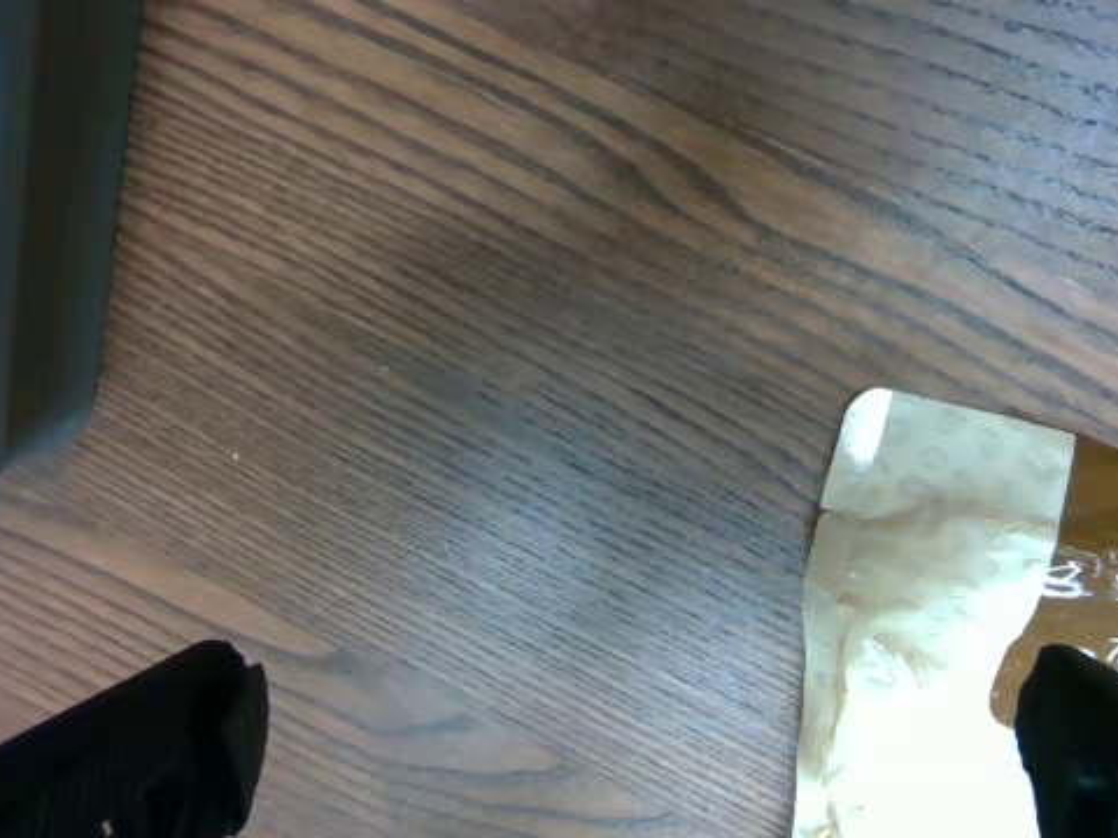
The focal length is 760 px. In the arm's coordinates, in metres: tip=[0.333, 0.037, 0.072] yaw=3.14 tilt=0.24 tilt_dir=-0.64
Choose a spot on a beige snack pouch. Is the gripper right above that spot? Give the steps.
Beige snack pouch: pixel (1014, 538)
Where the gripper would land: (681, 460)
Error right in the image ≈ 0.071 m
Error up in the image ≈ -0.010 m
Image right, in the arm's axes = (cos(yaw), sin(yaw)) = (cos(3.14), sin(3.14)) = (-1.000, 0.002)
Image up, in the arm's axes = (-sin(yaw), cos(yaw)) = (-0.002, -1.000)
Move = error right × image right + error up × image up = 0.071 × (-1.000, 0.002) + (-0.010) × (-0.002, -1.000) = (-0.071, 0.010) m
Target = tip + move = (0.333, 0.037) + (-0.071, 0.010) = (0.262, 0.047) m
Length of the move = √((-0.071)² + 0.010²) = 0.072 m
Lined up (within 0.02 m)? 0.072 ≥ 0.02, so no
